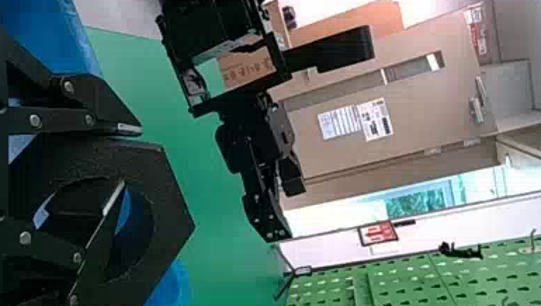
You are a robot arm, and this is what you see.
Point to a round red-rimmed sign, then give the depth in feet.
I can't see the round red-rimmed sign here.
Which is nearer to us in this shot, the surface at (x=375, y=205) or the pale wall located at (x=329, y=240)? Tell me briefly.
The pale wall located at (x=329, y=240), I think.
Is the surface at (x=255, y=270) out past 1.2 feet from the camera?
Yep.
